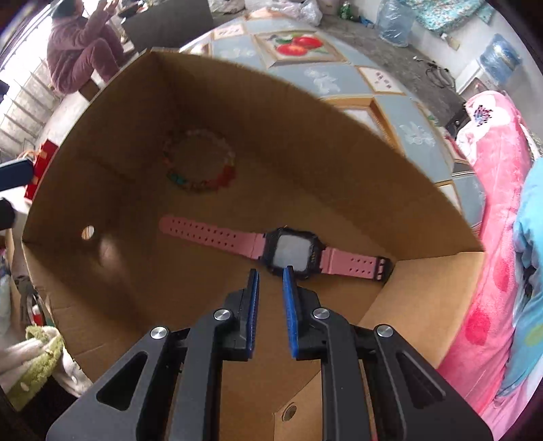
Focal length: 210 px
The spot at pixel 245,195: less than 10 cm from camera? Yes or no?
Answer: no
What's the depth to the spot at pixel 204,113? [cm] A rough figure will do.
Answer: 18
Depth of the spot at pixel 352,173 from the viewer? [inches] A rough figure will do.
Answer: 5
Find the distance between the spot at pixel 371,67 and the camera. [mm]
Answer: 236
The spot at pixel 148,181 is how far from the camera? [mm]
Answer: 208
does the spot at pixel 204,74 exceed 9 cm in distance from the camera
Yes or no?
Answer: yes
